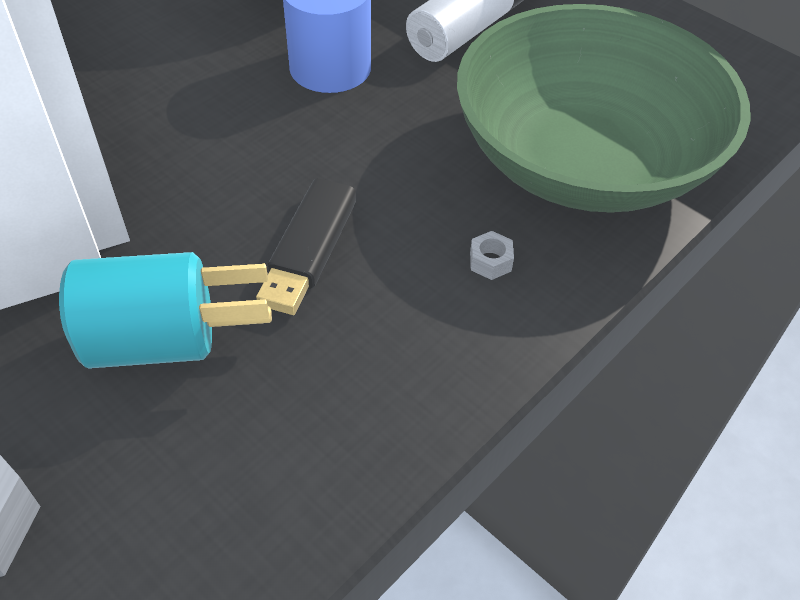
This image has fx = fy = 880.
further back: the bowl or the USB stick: bowl
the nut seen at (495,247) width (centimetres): 1.3
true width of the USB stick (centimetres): 1.6
